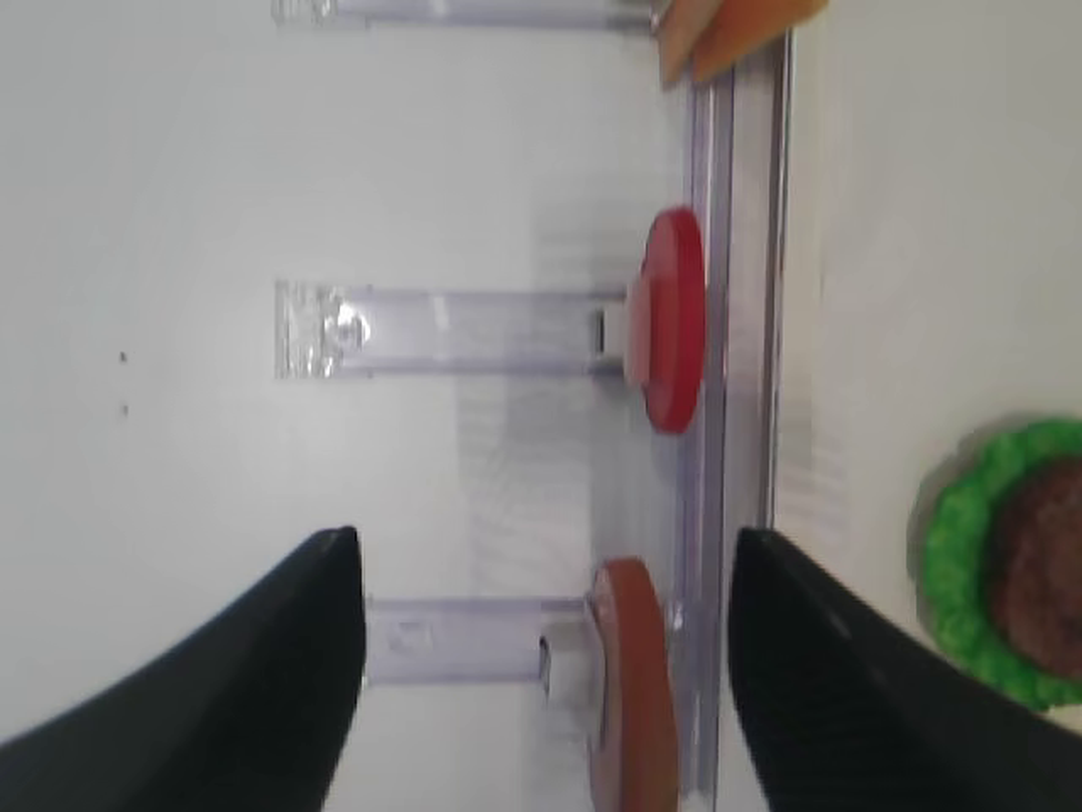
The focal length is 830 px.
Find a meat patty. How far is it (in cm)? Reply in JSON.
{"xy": [1035, 550], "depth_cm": 32.4}
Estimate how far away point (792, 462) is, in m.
0.360
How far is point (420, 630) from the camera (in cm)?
35.0
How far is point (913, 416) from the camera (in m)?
0.362
